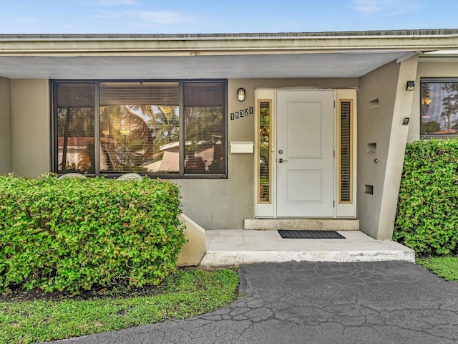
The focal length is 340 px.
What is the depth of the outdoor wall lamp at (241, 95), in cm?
547.3
